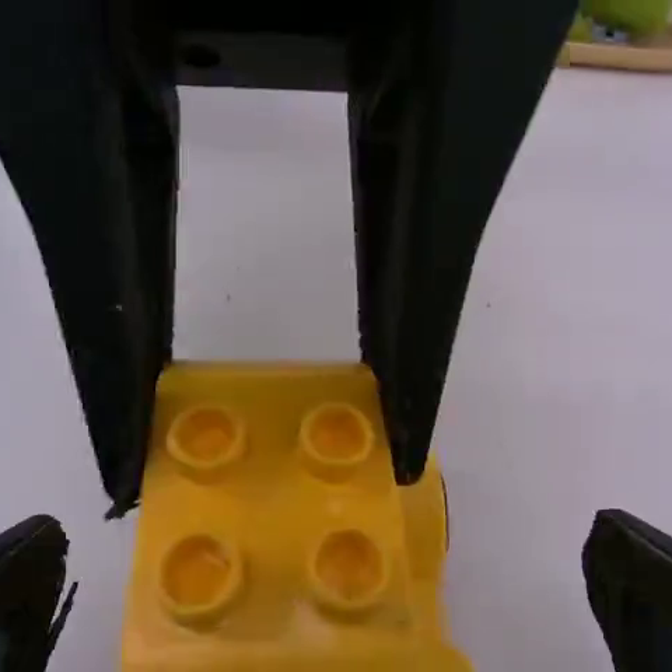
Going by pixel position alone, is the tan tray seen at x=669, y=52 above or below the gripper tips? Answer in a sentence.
The tan tray seen at x=669, y=52 appears above the gripper tips in the image.
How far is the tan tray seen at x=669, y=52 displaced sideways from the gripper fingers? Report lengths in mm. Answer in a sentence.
Seen from the wrist camera, the tan tray seen at x=669, y=52 is offset from the fingertips by 224 mm right.
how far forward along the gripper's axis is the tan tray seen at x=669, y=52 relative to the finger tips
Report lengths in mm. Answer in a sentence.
Depth-wise, along the approach, the tan tray seen at x=669, y=52 lies in front of the fingers by 334 mm.
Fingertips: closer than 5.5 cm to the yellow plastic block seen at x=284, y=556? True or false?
true
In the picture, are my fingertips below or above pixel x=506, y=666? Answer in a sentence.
The fingertips appear above pixel x=506, y=666 in the picture.
